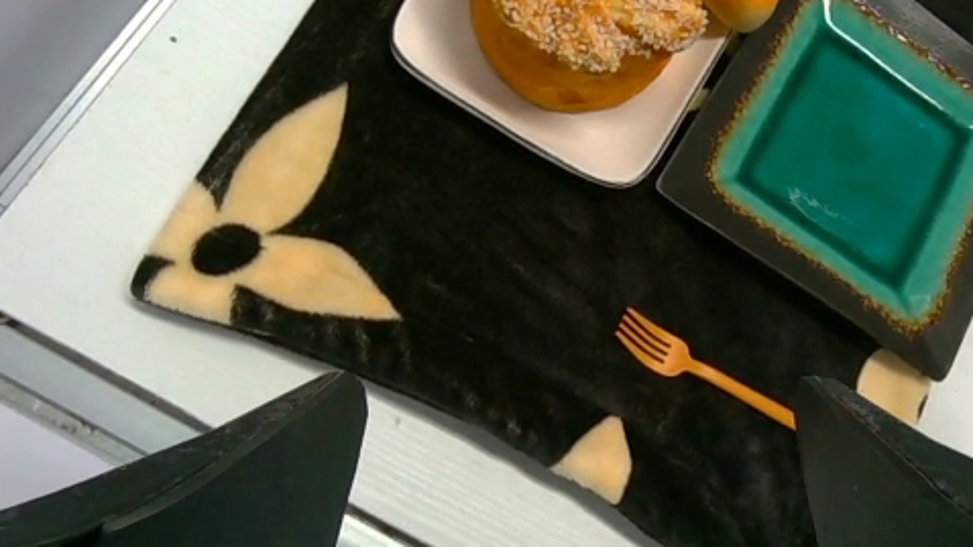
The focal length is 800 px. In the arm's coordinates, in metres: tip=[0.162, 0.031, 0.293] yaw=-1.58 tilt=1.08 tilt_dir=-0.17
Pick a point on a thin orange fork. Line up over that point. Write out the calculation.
Thin orange fork: pixel (650, 344)
Spot straight below the gripper: (440, 424)
Error right in the picture ≈ 0.108 m
Error up in the picture ≈ 0.044 m
Picture right, in the arm's axes = (cos(yaw), sin(yaw)) = (cos(-1.58), sin(-1.58)) = (-0.009, -1.000)
Picture up, in the arm's axes = (-sin(yaw), cos(yaw)) = (1.000, -0.009)
Move = error right × picture right + error up × picture up = 0.108 × (-0.009, -1.000) + 0.044 × (1.000, -0.009) = (0.043, -0.108) m
Target = tip + move = (0.162, 0.031) + (0.043, -0.108) = (0.205, -0.077) m
Distance to move = √(0.043² + (-0.108)²) = 0.116 m
Lined up to begin with (within 0.02 m)? 0.116 ≥ 0.02, so no
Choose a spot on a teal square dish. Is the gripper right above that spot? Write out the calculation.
Teal square dish: pixel (857, 151)
Spot straight below the gripper: (440, 424)
Error right in the picture ≈ 0.242 m
Error up in the picture ≈ 0.169 m
Picture right, in the arm's axes = (cos(yaw), sin(yaw)) = (cos(-1.58), sin(-1.58)) = (-0.009, -1.000)
Picture up, in the arm's axes = (-sin(yaw), cos(yaw)) = (1.000, -0.009)
Move = error right × picture right + error up × picture up = 0.242 × (-0.009, -1.000) + 0.169 × (1.000, -0.009) = (0.167, -0.244) m
Target = tip + move = (0.162, 0.031) + (0.167, -0.244) = (0.329, -0.213) m
Distance to move = √(0.167² + (-0.244)²) = 0.296 m
Lined up (within 0.02 m)? 0.296 ≥ 0.02, so no
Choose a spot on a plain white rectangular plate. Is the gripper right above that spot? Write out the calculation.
Plain white rectangular plate: pixel (617, 143)
Spot straight below the gripper: (440, 424)
Error right in the picture ≈ 0.086 m
Error up in the picture ≈ 0.153 m
Picture right, in the arm's axes = (cos(yaw), sin(yaw)) = (cos(-1.58), sin(-1.58)) = (-0.009, -1.000)
Picture up, in the arm's axes = (-sin(yaw), cos(yaw)) = (1.000, -0.009)
Move = error right × picture right + error up × picture up = 0.086 × (-0.009, -1.000) + 0.153 × (1.000, -0.009) = (0.152, -0.087) m
Target = tip + move = (0.162, 0.031) + (0.152, -0.087) = (0.314, -0.056) m
Distance to move = √(0.152² + (-0.087)²) = 0.175 m
Lined up (within 0.02 m)? 0.175 ≥ 0.02, so no
